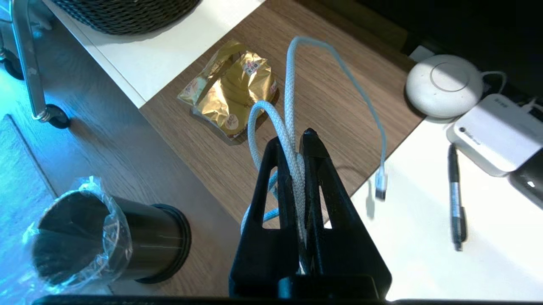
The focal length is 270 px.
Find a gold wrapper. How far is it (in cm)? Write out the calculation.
Pixel: (234, 83)
Opposite edges: (206, 118), (260, 57)
Size in pixels = √((260 − 206)² + (118 − 57)²) = 81 px
Physical size ≈ 13.0 cm
Depth = focal length × physical size ÷ size in pixels = 270 × 13.0 ÷ 81 = 43.3 cm
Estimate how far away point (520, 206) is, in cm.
35.4
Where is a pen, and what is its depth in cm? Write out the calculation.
Pixel: (457, 209)
Opposite edges: (450, 145), (461, 251)
Size in pixels = √((461 − 450)² + (251 − 145)²) = 107 px
Physical size ≈ 14.4 cm
Depth = focal length × physical size ÷ size in pixels = 270 × 14.4 ÷ 107 = 36.3 cm
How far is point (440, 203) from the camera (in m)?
0.371
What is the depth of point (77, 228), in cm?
64.7
